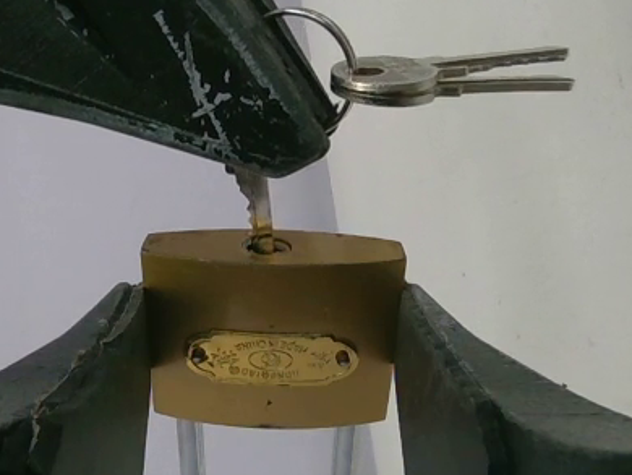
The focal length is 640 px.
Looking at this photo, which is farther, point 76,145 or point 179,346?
point 76,145

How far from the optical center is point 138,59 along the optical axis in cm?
10.4

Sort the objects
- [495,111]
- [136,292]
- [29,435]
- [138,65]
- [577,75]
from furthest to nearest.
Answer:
[495,111]
[577,75]
[136,292]
[138,65]
[29,435]

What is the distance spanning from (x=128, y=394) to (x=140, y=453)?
1.7 cm

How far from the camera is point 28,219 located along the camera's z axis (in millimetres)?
659

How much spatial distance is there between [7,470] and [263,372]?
7.7cm

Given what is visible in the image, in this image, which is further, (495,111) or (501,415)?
(495,111)

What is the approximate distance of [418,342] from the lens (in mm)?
117

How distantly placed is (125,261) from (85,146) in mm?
136

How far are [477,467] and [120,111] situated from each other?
81 millimetres

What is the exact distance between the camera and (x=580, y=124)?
0.357m

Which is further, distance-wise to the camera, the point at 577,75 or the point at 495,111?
the point at 495,111

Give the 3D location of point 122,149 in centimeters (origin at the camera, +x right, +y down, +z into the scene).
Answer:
(-21.7, -9.8, 69.8)

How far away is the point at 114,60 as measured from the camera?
10.5cm

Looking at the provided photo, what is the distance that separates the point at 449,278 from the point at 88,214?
1.296 ft

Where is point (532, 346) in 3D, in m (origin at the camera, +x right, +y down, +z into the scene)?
(0.140, 0.070, 0.422)

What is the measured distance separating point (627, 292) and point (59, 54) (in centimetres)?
31.9

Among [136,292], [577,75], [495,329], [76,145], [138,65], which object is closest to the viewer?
[138,65]

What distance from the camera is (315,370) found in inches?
5.41

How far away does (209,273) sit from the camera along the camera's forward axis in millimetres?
130

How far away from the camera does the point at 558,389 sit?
89mm

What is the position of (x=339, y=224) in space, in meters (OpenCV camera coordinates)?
(0.026, -0.015, 0.731)

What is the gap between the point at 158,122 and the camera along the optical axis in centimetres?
11.1
